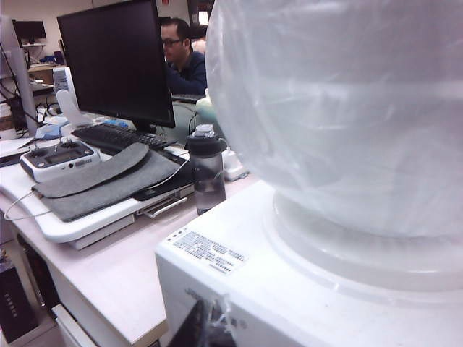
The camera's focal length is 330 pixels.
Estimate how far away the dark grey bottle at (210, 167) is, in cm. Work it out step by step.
Actual size ≈ 6.2 cm
Edges: (193, 170), (222, 166)
Apparent size = √((222 - 193)² + (170 - 166)²) = 29 px
Distance from the camera = focal length × actual size / apparent size = 330 × 6.2 / 29 = 70.6 cm
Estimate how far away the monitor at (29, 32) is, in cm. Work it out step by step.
Actual size ≈ 36.5 cm
Edges: (27, 21), (32, 43)
Apparent size = √((32 - 27)² + (43 - 21)²) = 23 px
Distance from the camera = focal length × actual size / apparent size = 330 × 36.5 / 23 = 523.7 cm
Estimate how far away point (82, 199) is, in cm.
70.7
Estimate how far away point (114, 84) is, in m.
1.027
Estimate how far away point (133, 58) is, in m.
0.917
